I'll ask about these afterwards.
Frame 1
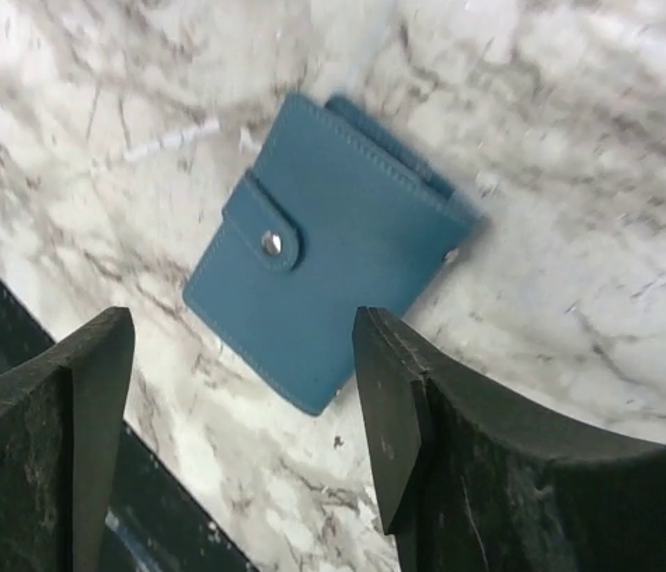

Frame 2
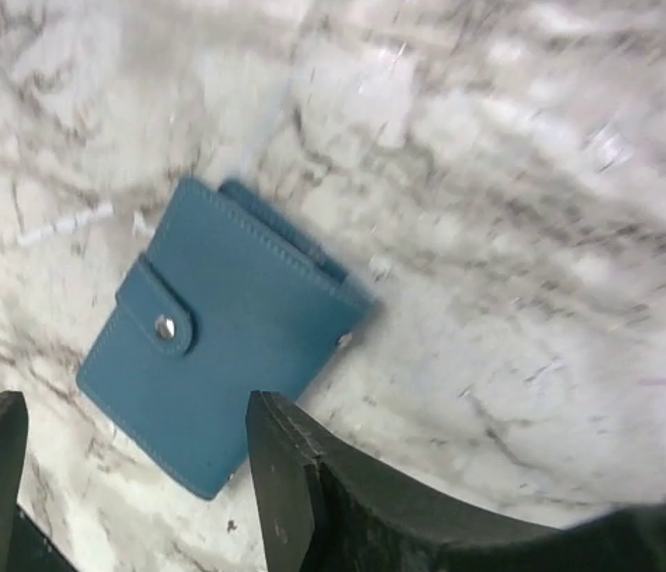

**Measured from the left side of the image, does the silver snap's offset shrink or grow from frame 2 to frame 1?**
grow

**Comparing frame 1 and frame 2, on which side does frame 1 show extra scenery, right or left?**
left

